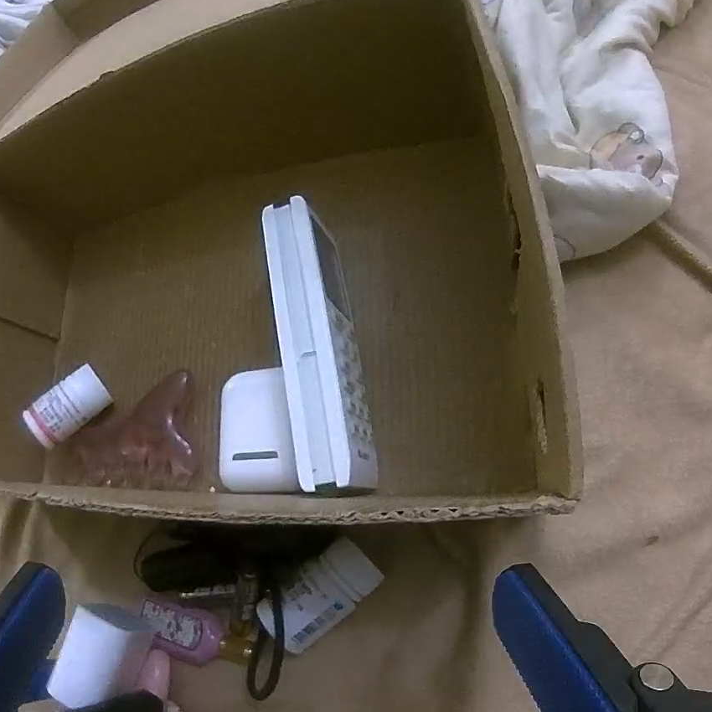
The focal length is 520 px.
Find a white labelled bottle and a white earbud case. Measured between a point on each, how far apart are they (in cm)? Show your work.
White labelled bottle: at (329, 596), depth ≈ 18.4 cm
White earbud case: at (254, 441), depth ≈ 21.7 cm
Difference in the image plane ≈ 6.4 cm
Depth difference = 21.7 - 18.4 = 3.3 cm
Distance = √(difference in the image plane² + depth difference²) = √(6.4² + 3.3²) = 7.2 cm
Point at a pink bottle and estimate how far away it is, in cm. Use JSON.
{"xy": [183, 627], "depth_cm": 21.0}
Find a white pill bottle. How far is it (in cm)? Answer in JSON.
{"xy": [67, 412], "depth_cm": 25.6}
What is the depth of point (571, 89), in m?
0.207
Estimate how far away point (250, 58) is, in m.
0.175
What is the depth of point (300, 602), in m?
0.186
